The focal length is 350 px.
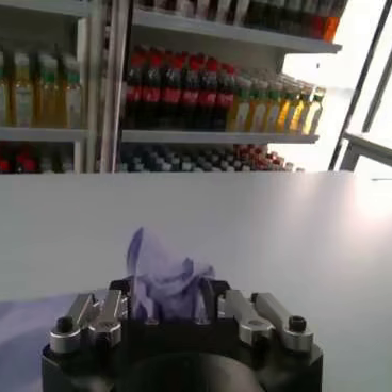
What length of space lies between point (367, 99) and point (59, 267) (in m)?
2.43

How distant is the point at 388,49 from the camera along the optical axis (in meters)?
2.26

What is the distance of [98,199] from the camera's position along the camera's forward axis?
0.51 meters

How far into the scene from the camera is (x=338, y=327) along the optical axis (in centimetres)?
37.0

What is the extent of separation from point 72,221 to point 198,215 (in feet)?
0.61

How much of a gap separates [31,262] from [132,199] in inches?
8.10

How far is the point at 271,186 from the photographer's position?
704 mm

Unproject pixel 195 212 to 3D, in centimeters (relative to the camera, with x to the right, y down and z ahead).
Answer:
(-0.3, 2.5, 53.6)

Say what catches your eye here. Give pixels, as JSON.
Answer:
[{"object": "shirt", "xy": [159, 267]}]

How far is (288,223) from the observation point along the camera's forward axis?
56.7 cm

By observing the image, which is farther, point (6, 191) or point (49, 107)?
point (49, 107)

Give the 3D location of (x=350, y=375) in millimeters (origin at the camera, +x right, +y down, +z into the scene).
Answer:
(131, 154, 317)

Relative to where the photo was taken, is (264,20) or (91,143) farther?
(264,20)

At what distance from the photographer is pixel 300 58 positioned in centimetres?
163.0

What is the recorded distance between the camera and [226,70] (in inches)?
49.97

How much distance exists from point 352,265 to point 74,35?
118.2cm

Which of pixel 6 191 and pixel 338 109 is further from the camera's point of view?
pixel 338 109

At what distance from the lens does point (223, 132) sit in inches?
51.64
